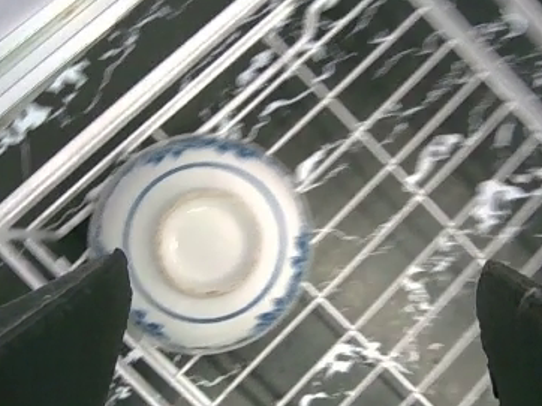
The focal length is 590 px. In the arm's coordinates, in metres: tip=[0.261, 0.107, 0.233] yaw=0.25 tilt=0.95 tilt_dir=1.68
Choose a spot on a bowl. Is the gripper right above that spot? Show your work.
Bowl: pixel (199, 244)
Where the gripper would land: (253, 250)
Error right in the image ≈ -0.024 m
Error up in the image ≈ 0.003 m
Image right, in the arm's axes = (cos(yaw), sin(yaw)) = (cos(0.25), sin(0.25)) = (0.969, 0.247)
Image up, in the arm's axes = (-sin(yaw), cos(yaw)) = (-0.247, 0.969)
Move = error right × image right + error up × image up = -0.024 × (0.969, 0.247) + 0.003 × (-0.247, 0.969) = (-0.024, -0.003) m
Goal = tip + move = (0.261, 0.107) + (-0.024, -0.003) = (0.237, 0.104) m
Length of the move = √((-0.024)² + (-0.003)²) = 0.024 m
Lined up (within 0.02 m)? 0.024 ≥ 0.02, so no
